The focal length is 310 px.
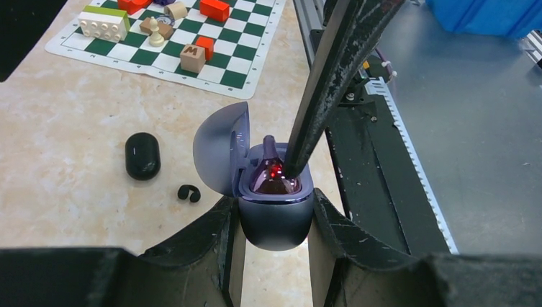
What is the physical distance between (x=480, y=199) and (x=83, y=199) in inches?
20.17

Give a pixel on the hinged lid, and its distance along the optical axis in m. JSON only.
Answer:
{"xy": [217, 151], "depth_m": 0.105}

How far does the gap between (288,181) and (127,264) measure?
0.074m

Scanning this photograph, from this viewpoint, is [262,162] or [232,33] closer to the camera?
[262,162]

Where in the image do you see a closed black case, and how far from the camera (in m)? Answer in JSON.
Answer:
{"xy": [142, 155], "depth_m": 0.374}

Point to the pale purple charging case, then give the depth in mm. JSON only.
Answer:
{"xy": [275, 230], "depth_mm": 104}

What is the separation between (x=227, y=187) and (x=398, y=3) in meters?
0.072

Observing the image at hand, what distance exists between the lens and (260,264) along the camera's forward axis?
0.341 m

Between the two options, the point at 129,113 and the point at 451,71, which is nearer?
the point at 129,113

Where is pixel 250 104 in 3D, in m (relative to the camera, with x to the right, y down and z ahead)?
(-0.032, -0.076, 0.480)

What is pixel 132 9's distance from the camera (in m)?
0.566

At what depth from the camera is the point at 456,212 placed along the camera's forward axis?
409mm

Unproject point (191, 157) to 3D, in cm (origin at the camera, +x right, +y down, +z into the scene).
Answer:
(-10.4, 0.5, 40.9)

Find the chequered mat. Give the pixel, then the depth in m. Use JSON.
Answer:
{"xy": [253, 68], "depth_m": 0.527}

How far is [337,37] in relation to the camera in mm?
81

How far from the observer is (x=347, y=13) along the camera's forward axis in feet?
0.258

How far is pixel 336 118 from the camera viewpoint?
19.07 inches

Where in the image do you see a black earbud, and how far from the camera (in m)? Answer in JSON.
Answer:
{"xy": [185, 192], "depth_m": 0.371}

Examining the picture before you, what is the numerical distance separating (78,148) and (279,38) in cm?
38.8

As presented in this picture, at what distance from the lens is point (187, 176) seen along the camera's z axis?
1.284 ft

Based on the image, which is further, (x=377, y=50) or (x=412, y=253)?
(x=377, y=50)

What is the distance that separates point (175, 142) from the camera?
1.376 ft

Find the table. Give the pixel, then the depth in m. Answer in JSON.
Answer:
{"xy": [52, 198], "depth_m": 0.351}
